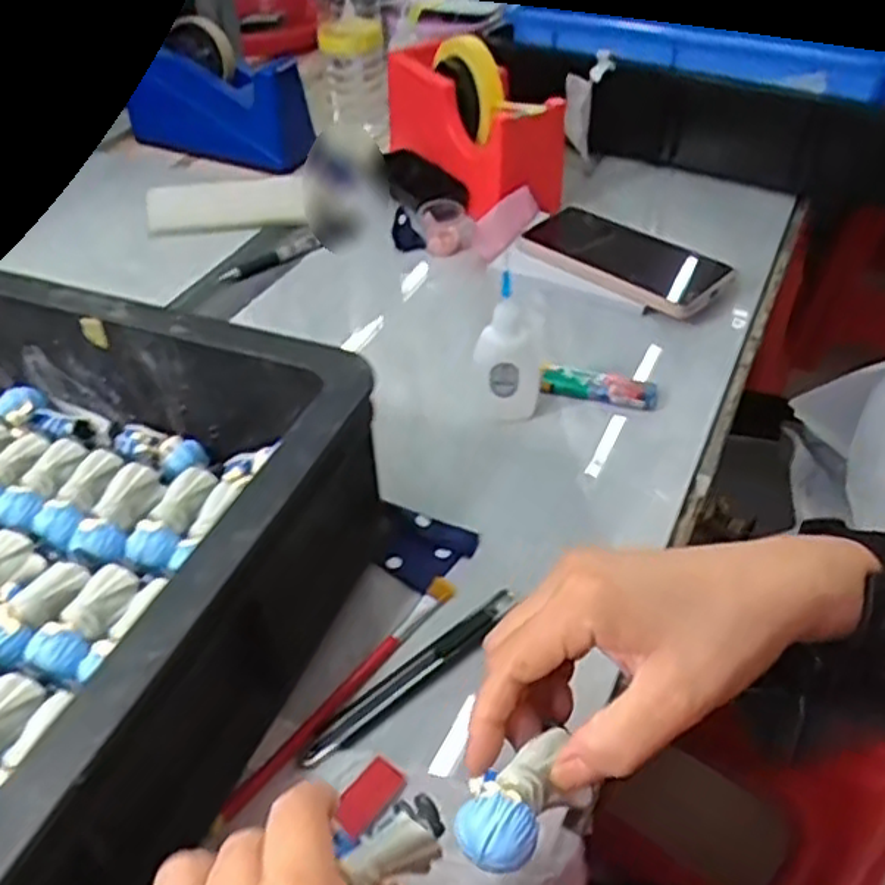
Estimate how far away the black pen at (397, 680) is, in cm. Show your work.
Edges: (300, 764), (514, 598)
True size across the line of sight ≈ 12.6 cm
Size in the image = √((514 − 300)² + (764 − 598)²) = 271 px
Focal length ≈ 830 px
Depth = focal length × true size / size in the image = 830 × 12.6 / 271 = 38.6 cm
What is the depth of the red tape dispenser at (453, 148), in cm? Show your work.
Edges: (388, 129), (564, 129)
True size across the line of sight ≈ 14.0 cm
Size in the image = 564 − 388 = 176 px
Depth = focal length × true size / size in the image = 830 × 14.0 / 176 = 66.0 cm
